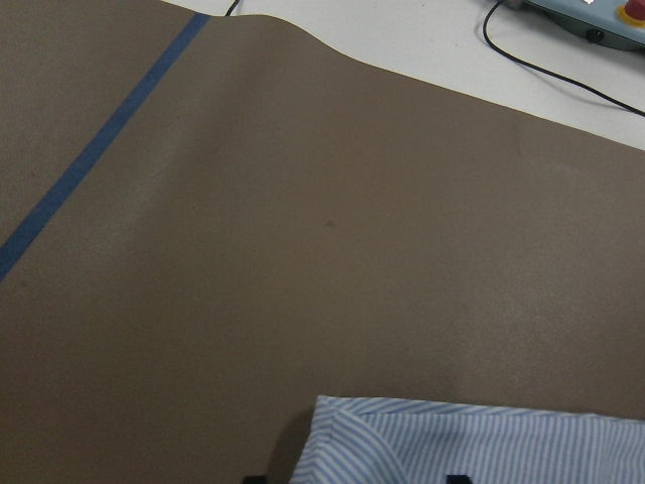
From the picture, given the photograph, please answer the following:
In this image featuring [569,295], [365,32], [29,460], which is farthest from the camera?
[365,32]

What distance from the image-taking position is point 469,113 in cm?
27.0

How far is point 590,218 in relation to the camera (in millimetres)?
239

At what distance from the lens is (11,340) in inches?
7.01

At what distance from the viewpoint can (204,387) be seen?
17.7 centimetres

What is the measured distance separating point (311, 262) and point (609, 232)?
152mm

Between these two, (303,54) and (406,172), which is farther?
(303,54)

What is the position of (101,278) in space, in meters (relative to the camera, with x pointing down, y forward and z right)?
(0.014, 0.195, -0.092)

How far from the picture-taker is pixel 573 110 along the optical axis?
0.442 meters

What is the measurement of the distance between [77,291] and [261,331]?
3.03 inches

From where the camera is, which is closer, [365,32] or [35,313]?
[35,313]

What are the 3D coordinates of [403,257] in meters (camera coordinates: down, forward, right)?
(0.006, 0.216, 0.037)

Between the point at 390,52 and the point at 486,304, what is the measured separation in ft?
1.075

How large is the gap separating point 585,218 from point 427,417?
137mm

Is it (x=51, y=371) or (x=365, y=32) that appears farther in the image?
(x=365, y=32)

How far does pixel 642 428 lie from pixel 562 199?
4.46 inches

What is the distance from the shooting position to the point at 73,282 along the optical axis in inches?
7.59

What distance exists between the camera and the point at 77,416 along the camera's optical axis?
0.547ft

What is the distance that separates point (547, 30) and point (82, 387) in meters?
0.544

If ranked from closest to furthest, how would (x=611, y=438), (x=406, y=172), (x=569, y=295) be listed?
(x=611, y=438)
(x=569, y=295)
(x=406, y=172)

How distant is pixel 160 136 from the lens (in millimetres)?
237

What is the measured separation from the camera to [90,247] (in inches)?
7.94

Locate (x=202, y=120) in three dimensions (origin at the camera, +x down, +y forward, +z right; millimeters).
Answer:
(-65, 245, -63)
